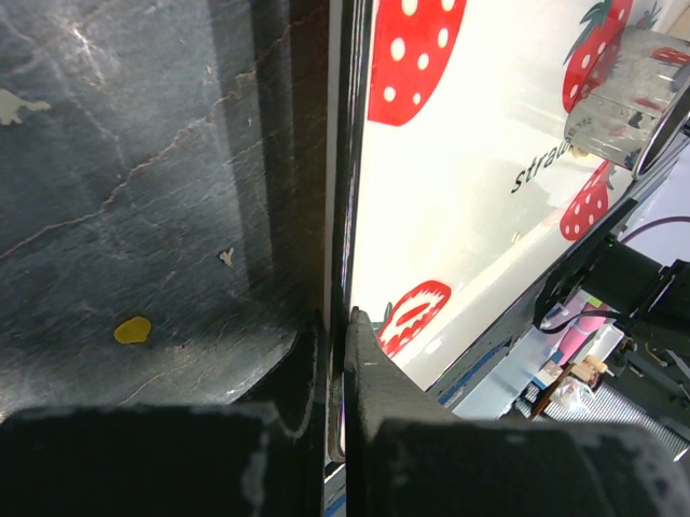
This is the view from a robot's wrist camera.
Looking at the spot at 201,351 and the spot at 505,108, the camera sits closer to the spot at 201,351.
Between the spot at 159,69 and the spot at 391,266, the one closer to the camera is the spot at 159,69.
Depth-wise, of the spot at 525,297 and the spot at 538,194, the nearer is the spot at 538,194.
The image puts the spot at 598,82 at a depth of twenty centimetres.
